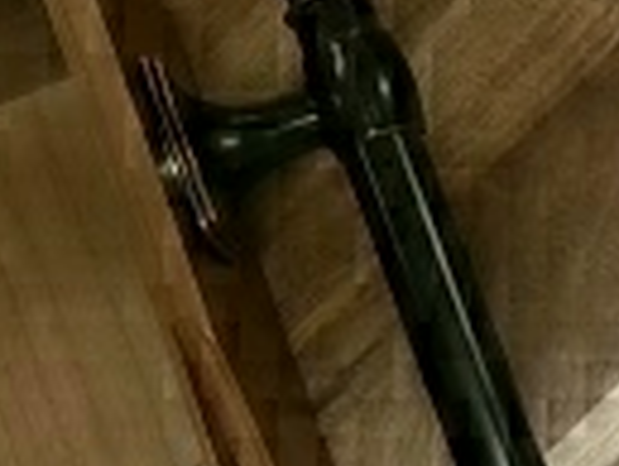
Along the camera's viewing axis, point column 458, row 396 is 0.37 m out.
Measured in 3D, the distance from point column 98, row 55 to point column 247, row 362 is 0.08 m.
Out of point column 11, row 305 and point column 98, row 55, the one further from the camera is point column 11, row 305.
Looking through the camera, point column 26, row 338 is about 0.44 m away.
